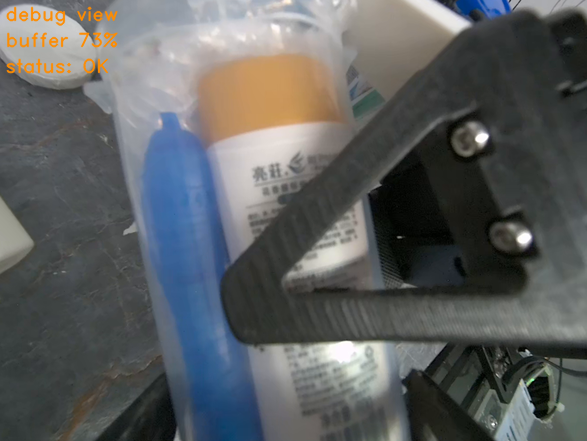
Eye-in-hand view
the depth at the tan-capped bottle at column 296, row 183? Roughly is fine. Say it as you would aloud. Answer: seven centimetres
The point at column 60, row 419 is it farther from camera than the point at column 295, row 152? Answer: yes
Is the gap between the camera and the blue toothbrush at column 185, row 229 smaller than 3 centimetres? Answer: no
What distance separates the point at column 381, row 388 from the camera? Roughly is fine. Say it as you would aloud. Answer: eight centimetres
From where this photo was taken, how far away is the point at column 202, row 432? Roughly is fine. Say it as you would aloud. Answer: seven centimetres
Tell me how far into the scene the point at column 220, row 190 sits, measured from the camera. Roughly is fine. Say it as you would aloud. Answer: eight centimetres
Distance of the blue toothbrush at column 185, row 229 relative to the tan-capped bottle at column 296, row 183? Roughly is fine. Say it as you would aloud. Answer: three centimetres
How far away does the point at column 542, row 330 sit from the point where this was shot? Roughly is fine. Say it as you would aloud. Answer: six centimetres
